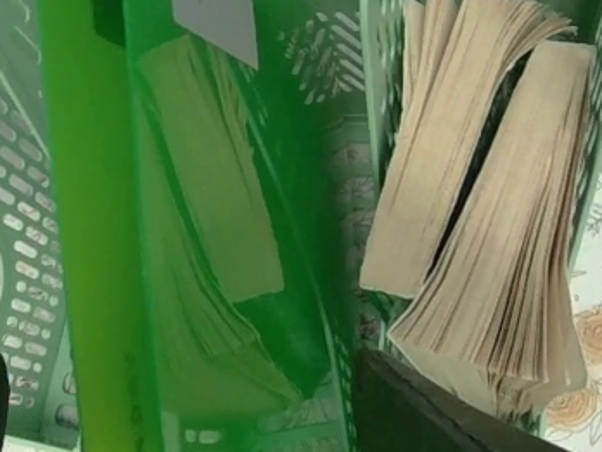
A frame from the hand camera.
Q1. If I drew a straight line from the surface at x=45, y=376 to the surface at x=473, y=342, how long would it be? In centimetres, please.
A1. 32.3 centimetres

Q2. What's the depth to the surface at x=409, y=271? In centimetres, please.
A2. 28.6 centimetres

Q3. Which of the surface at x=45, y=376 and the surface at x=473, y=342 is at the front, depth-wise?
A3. the surface at x=473, y=342

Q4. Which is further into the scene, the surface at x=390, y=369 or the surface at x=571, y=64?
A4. the surface at x=571, y=64

